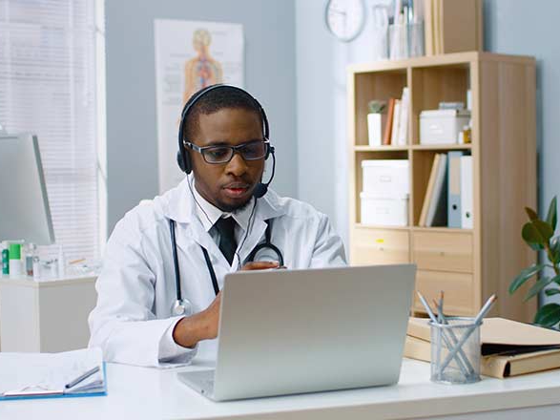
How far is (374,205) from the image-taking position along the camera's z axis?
438 cm

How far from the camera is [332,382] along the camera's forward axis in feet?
5.07

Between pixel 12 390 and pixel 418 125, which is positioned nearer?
pixel 12 390

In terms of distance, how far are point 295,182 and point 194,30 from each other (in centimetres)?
109

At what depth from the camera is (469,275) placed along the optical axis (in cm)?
399

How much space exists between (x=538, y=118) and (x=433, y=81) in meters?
0.50

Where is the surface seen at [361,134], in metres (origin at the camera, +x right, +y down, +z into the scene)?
(0.39, -0.37, 4.51)

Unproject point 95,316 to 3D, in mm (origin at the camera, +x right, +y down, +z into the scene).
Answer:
(-399, 231, 2009)

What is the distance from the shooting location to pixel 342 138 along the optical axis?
521 centimetres

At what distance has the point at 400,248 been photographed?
429 cm

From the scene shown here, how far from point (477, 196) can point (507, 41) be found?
0.80 metres

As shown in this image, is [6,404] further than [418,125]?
No

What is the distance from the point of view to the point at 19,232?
3.64 meters

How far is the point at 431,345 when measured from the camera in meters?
1.65

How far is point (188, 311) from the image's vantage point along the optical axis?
2106 mm

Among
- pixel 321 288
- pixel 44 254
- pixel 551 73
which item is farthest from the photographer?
pixel 44 254

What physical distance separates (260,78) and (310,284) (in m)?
4.06

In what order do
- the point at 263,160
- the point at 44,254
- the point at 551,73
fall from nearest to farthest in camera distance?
the point at 263,160, the point at 551,73, the point at 44,254

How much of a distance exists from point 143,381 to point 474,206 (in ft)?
8.32

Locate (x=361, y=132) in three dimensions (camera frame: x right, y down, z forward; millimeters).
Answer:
(393, -377, 4507)

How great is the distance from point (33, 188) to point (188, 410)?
2294 millimetres

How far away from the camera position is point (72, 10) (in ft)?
16.1
